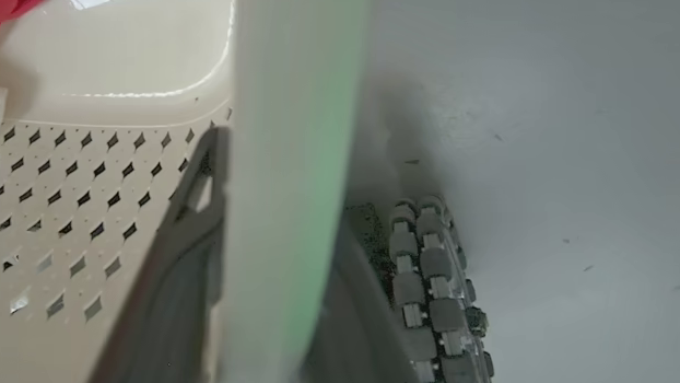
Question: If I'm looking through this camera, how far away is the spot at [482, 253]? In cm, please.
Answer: 53.7

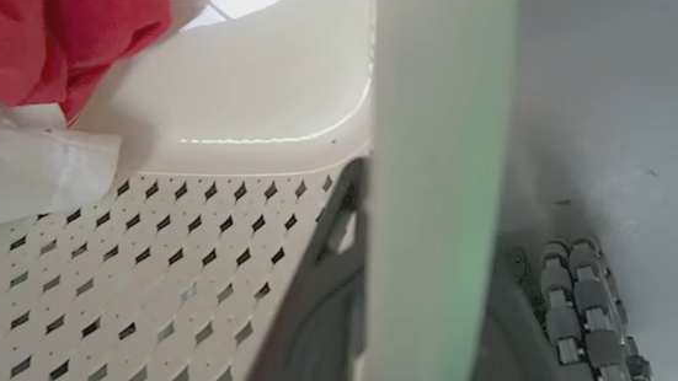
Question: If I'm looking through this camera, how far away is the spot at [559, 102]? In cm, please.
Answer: 44.3

